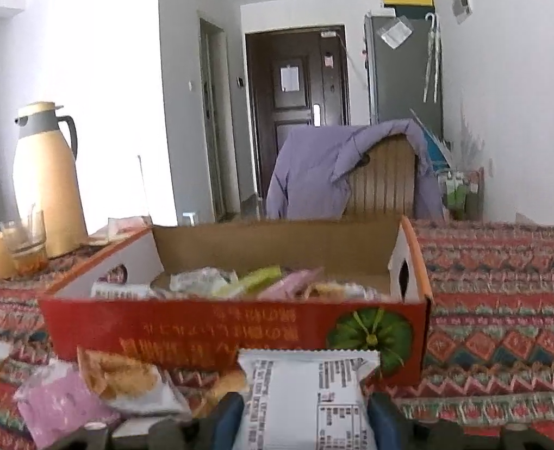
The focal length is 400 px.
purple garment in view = Yes
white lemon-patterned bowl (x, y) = White lemon-patterned bowl not visible
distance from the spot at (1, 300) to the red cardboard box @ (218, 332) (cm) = 45.8
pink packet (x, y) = (58, 403)
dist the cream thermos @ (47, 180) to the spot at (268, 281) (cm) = 53.8
